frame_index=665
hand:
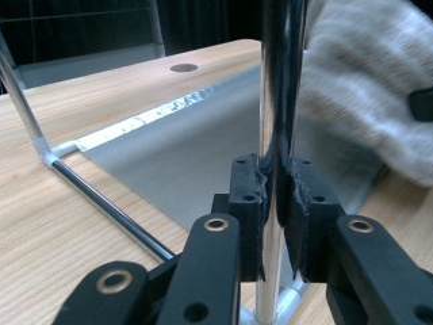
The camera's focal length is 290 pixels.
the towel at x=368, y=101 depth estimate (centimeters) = 19.0
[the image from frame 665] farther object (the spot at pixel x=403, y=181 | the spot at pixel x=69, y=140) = spot at pixel x=69, y=140
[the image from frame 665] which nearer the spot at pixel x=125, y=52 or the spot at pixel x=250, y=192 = spot at pixel x=250, y=192
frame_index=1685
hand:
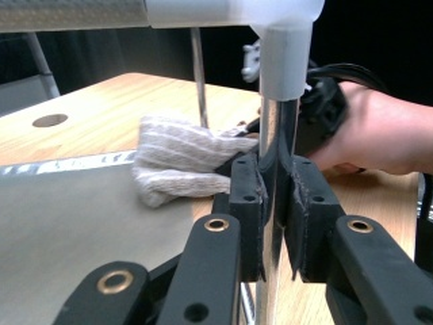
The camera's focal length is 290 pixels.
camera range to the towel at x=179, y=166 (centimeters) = 28.7
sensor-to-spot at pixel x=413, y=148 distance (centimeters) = 23.5
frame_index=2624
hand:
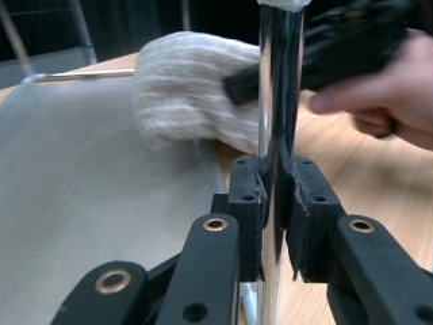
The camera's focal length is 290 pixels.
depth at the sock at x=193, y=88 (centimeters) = 24.1
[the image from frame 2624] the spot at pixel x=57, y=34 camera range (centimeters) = 161.6
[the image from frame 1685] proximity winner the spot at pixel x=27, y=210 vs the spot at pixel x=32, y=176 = spot at pixel x=27, y=210
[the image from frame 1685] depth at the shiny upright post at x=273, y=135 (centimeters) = 8.4
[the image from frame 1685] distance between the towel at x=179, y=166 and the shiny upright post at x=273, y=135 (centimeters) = 20.9
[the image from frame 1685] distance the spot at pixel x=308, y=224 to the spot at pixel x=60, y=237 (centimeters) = 25.7
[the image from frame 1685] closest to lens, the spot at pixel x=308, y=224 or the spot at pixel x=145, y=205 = spot at pixel x=308, y=224
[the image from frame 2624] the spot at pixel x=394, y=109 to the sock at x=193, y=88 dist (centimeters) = 15.4
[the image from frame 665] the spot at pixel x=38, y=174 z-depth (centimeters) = 28.7
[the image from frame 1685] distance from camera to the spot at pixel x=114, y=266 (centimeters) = 6.2
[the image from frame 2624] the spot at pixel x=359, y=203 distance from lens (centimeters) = 24.7
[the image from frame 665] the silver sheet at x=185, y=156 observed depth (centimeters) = 29.9
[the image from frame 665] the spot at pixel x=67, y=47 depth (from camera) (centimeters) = 167.8
